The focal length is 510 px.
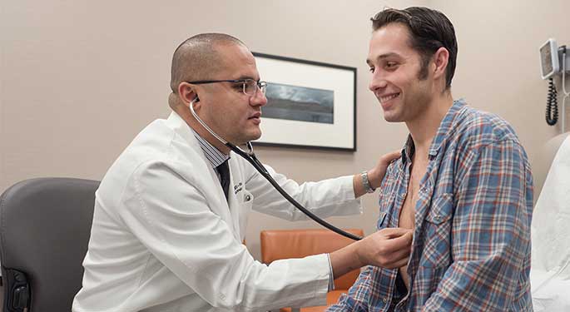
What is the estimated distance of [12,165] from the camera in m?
2.28

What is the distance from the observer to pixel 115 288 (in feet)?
4.31

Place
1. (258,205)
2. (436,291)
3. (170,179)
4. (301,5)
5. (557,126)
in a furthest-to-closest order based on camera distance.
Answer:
(301,5)
(557,126)
(258,205)
(170,179)
(436,291)

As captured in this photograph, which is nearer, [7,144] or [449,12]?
[7,144]

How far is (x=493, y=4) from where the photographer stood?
2924mm

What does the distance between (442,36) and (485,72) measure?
72.4 inches

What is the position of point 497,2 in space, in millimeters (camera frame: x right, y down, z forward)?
(1206, -875, 2908)

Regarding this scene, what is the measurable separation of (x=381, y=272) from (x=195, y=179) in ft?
1.75

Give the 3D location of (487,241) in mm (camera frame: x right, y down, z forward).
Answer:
(396, 168, 1001)

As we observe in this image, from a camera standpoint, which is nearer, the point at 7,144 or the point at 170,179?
the point at 170,179

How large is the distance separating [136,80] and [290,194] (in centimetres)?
113

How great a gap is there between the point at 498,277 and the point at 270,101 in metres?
1.97

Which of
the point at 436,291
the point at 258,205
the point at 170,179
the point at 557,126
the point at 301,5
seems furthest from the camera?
the point at 301,5

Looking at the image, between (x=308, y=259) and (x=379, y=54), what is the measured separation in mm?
543

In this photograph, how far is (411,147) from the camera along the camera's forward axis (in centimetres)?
139

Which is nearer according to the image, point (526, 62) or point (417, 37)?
point (417, 37)

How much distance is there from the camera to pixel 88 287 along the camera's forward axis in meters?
1.33

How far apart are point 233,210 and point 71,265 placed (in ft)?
1.64

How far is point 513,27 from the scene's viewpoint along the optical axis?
9.11 ft

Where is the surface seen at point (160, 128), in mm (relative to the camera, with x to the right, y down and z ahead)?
(-349, -77, 1429)

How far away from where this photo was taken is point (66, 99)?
2398 mm

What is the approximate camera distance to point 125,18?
8.30 feet

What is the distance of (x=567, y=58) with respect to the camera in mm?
2387
